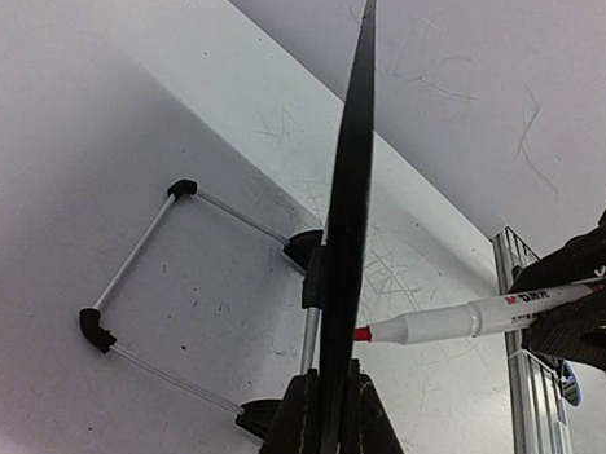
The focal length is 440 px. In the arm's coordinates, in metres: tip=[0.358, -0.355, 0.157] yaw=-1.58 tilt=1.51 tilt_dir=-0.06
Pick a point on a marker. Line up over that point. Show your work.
Marker: pixel (475, 318)
Going straight down, the gripper lands: below the picture
Gap right in the picture ~ 0.025 m
Gap up in the picture ~ 0.015 m
Picture right, in the arm's axes = (cos(yaw), sin(yaw)) = (cos(-1.58), sin(-1.58)) = (-0.009, -1.000)
Picture up, in the arm's axes = (-sin(yaw), cos(yaw)) = (1.000, -0.009)
Move = gap right * picture right + gap up * picture up = 0.025 * (-0.009, -1.000) + 0.015 * (1.000, -0.009) = (0.015, -0.025) m
Goal = tip + move = (0.358, -0.355) + (0.015, -0.025) = (0.373, -0.380) m
Distance to move = sqrt(0.015**2 + (-0.025)**2) = 0.029 m
Lined up before the move (within 0.02 m)? 0.029 >= 0.02, so no
